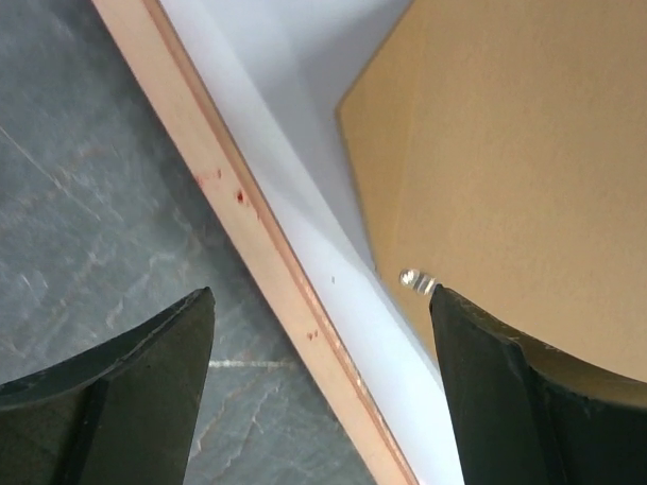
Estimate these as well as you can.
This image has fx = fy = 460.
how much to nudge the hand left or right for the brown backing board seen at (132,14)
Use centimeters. 6.9 left
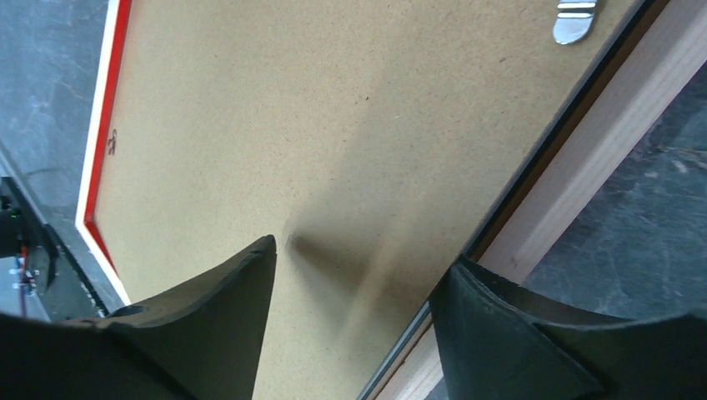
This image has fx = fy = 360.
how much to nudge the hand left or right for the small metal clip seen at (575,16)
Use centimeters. 6.1 right
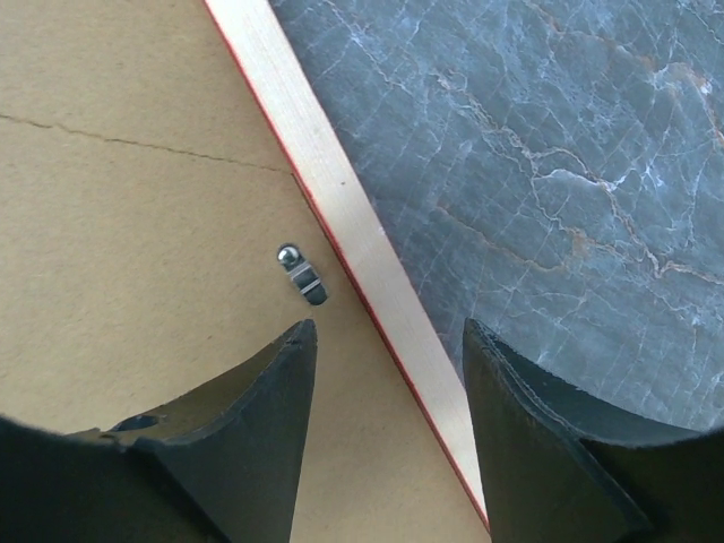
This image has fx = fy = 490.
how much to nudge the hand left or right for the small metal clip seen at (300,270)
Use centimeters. 2.9 left
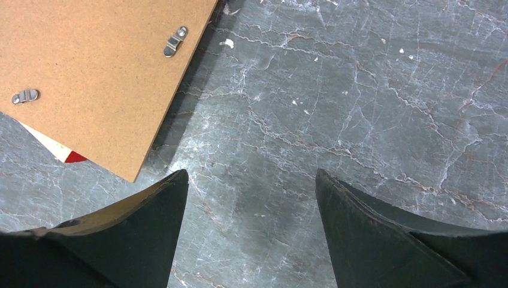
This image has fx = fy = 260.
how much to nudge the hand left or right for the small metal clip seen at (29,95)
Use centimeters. 16.1 left
